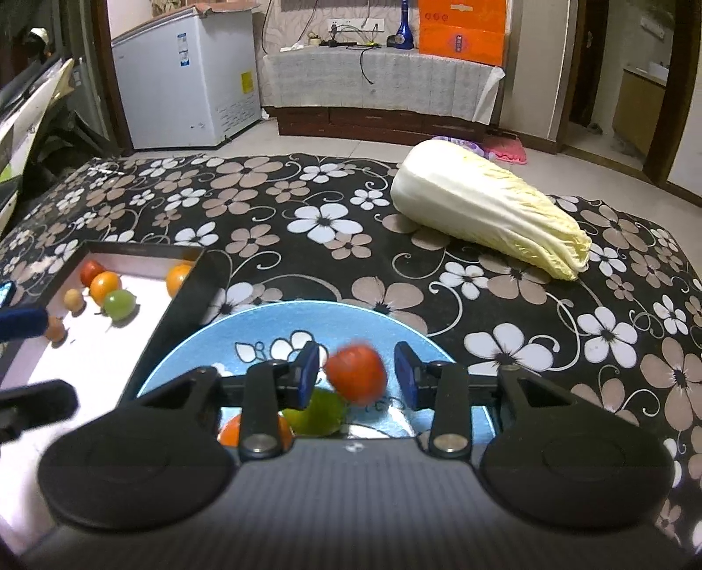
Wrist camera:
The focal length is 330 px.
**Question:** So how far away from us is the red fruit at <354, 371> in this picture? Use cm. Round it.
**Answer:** 13 cm

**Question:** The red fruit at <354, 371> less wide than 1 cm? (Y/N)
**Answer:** N

